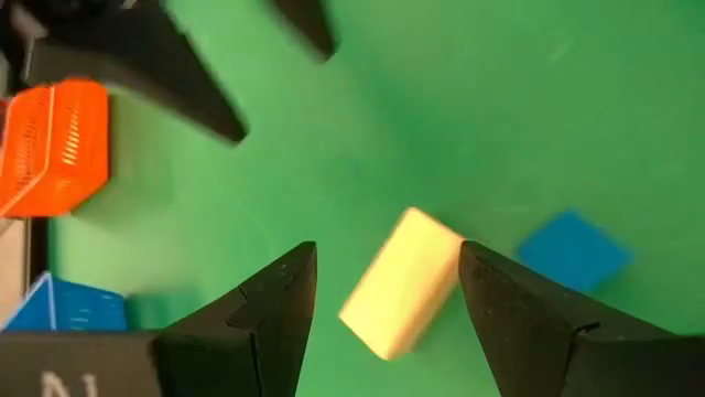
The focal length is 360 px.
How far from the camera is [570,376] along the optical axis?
60 millimetres

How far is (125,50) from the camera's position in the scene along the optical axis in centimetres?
13.7

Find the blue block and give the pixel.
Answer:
(573, 250)

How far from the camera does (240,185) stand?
0.840 ft

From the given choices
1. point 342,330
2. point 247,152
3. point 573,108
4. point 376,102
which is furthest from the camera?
point 247,152

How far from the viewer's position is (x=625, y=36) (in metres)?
0.150

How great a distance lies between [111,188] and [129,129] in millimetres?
62

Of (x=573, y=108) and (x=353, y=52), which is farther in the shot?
(x=353, y=52)

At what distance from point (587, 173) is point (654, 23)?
67mm

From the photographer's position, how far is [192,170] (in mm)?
290

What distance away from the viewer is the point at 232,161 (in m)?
0.266

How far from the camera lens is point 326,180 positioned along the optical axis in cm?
21.7

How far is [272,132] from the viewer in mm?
251

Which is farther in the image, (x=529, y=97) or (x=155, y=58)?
(x=529, y=97)

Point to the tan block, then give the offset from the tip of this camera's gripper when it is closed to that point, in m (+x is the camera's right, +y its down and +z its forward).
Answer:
(402, 282), offset (0.010, 0.014, 0.039)

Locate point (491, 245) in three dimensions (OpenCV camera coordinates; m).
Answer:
(0.061, 0.019, 0.160)

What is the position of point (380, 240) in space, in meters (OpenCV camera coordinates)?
(0.013, 0.020, 0.189)

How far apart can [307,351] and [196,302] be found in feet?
0.342

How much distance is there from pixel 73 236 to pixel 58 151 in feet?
0.325
